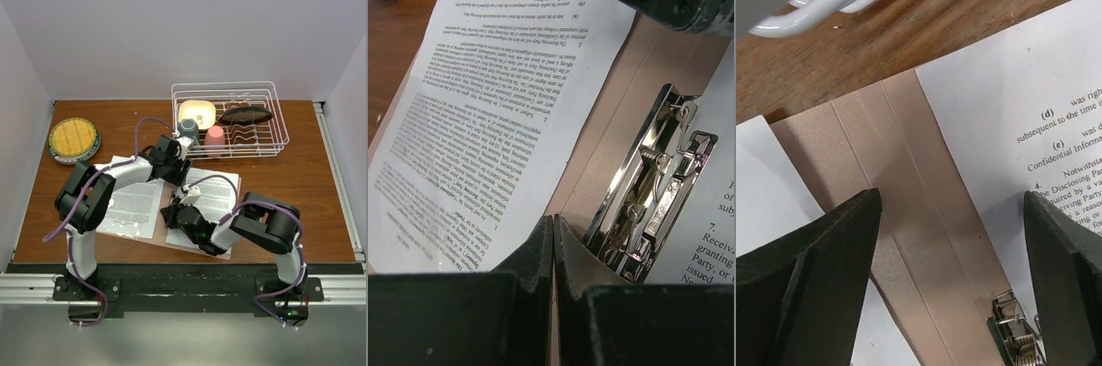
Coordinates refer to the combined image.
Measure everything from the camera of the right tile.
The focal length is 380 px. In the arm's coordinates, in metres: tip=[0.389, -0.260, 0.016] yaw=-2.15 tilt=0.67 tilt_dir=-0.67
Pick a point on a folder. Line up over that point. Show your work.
Folder: at (916, 221)
Where the gripper would land: (950, 199)
Offset right in the image ≈ -0.013 m
Offset up in the image ≈ -0.010 m
Image right, in the arm's axes = (cos(yaw), sin(yaw)) = (cos(-2.15), sin(-2.15)) = (-0.547, -0.837)
Image up, in the arm's axes = (-sin(yaw), cos(yaw)) = (0.837, -0.547)
Move = offset right × image right + offset up × image up = -0.013 × (-0.547, -0.837) + (-0.010) × (0.837, -0.547) = (-0.001, 0.016) m
Target = tip + move = (0.389, -0.260) + (-0.001, 0.016) = (0.388, -0.244) m
Distance to move = √((-0.001)² + 0.016²) = 0.016 m
Lined up before the move (within 0.02 m)? 0.016 < 0.02, so yes
